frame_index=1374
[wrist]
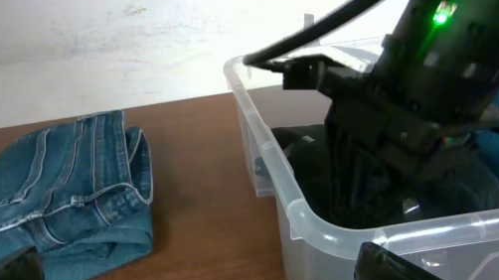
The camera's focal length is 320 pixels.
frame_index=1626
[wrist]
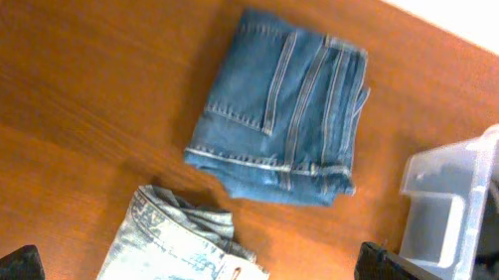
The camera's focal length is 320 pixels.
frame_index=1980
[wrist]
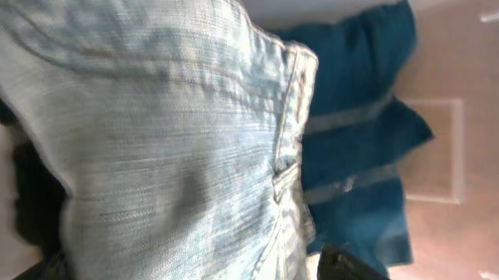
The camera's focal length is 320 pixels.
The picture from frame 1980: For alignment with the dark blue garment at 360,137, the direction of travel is right.
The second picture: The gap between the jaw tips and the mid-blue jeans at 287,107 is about 363 millimeters.
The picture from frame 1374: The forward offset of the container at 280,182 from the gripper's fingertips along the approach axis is 82 millimeters.
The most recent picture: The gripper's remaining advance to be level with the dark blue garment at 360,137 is 168 millimeters.
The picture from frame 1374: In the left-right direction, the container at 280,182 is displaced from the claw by 44 millimeters right.
